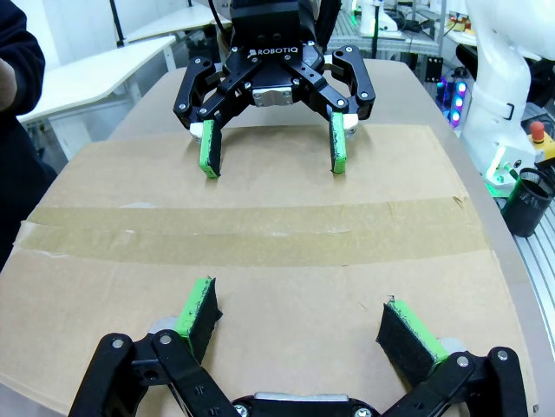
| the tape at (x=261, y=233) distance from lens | 18.3cm. |
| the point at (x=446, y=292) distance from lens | 14.6cm. |
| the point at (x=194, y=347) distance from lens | 10.7cm. |
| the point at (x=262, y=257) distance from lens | 17.1cm. |
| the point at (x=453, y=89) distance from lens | 177.5cm. |
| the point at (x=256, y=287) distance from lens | 15.9cm. |
